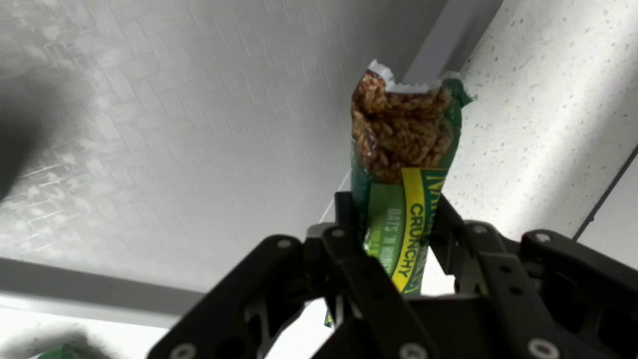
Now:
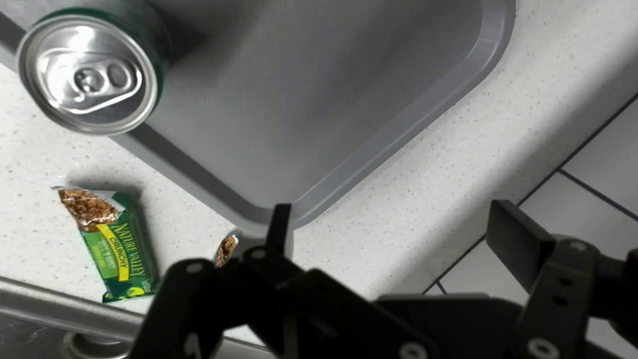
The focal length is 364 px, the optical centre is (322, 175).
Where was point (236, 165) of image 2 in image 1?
[182, 263]
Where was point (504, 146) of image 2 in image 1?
[578, 86]
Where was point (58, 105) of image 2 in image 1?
out of view
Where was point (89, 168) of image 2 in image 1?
[4, 334]
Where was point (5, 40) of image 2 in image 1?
out of view
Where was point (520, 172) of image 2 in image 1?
[620, 112]
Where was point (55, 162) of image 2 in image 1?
out of view
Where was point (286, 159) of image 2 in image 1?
[247, 231]
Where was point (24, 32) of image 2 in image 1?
out of view
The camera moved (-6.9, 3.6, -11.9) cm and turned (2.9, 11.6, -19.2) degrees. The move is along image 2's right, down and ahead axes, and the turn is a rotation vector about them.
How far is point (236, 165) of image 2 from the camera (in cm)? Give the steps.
In image 1: (182, 263)
Lens distortion: small
Without the rotation = (182, 263) rotated by (-2.9, -11.6, 19.2) degrees = (59, 223)
Disparity in x = 59 - 236 = -177 px
Pixels from centre = 59 - 322 = -263 px
Depth = (focal length * move right - pixels from centre * move ahead) / disparity = (364 * (-6.9) - (-263) * (-11.9)) / (-177) = (-2511.6 - 3129.7) / (-177) = -5641.3 / (-177) = 31.9 cm
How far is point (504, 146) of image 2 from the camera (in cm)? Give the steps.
In image 1: (578, 86)
Lens distortion: small
Without the rotation = (578, 86) rotated by (-2.9, -11.6, 19.2) degrees = (490, 181)
Disparity in y = 181 - 146 = 35 px
Pixels from centre = 181 - 175 = 6 px
Depth = (focal length * move down - pixels from centre * move ahead) / disparity = (364 * 3.6 - 6 * (-11.9)) / 35 = (1310.4 - (-71.4)) / 35 = 1381.8 / 35 = 39.5 cm
